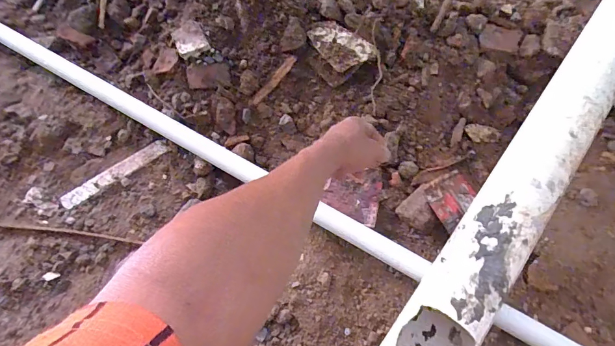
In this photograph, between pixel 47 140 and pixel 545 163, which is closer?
pixel 545 163

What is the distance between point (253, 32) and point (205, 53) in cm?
8.9

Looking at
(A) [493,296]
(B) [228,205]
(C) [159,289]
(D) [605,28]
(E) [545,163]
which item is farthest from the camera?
(D) [605,28]

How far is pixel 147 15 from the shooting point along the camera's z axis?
2.305 feet

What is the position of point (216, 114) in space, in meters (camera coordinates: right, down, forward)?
(-0.153, -0.099, 0.643)

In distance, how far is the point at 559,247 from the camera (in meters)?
0.56

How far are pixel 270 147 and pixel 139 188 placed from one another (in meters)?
0.23

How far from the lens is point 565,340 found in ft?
1.65

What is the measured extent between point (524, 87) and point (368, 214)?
0.34 m

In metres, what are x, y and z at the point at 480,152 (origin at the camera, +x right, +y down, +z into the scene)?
(0.288, -0.034, 0.637)

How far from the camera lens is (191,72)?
642 millimetres

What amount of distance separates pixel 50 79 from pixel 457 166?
719mm

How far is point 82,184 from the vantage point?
624mm

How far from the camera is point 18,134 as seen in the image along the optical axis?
643mm

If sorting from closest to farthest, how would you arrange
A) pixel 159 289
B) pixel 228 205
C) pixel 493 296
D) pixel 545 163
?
pixel 159 289 → pixel 228 205 → pixel 493 296 → pixel 545 163

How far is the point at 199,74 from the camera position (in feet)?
2.11

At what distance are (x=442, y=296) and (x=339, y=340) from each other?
0.534ft

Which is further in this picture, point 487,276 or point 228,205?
point 487,276

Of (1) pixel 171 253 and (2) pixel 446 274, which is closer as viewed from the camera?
(1) pixel 171 253

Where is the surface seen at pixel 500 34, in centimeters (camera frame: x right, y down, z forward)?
(32.5, -23.3, 64.6)

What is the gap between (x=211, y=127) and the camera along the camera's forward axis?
641 millimetres

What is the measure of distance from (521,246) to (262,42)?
0.49 metres

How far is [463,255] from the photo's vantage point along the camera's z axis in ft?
1.47
